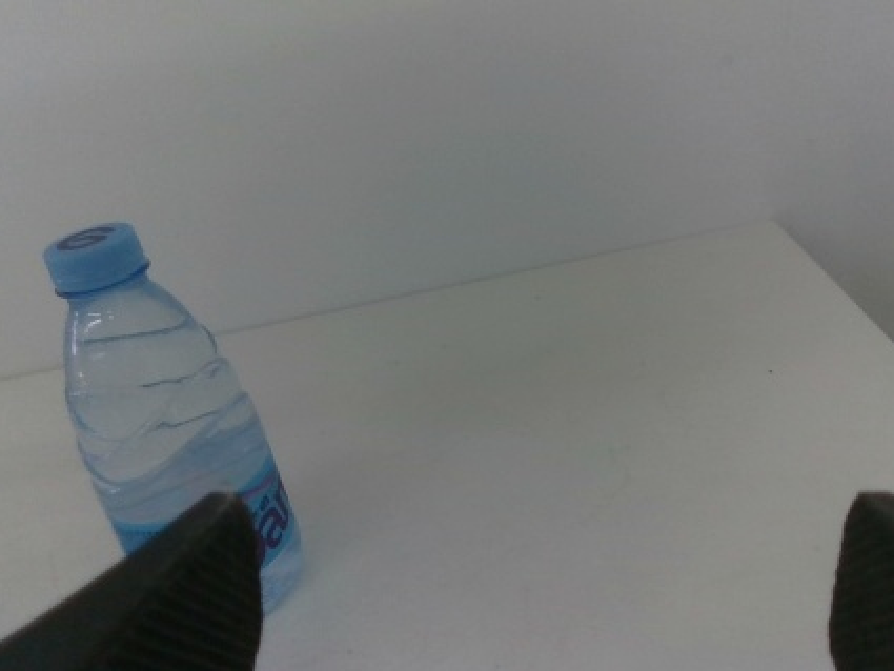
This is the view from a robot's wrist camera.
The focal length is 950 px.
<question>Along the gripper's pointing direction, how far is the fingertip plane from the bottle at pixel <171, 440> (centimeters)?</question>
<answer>20.1</answer>
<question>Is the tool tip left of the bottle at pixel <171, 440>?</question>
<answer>no</answer>
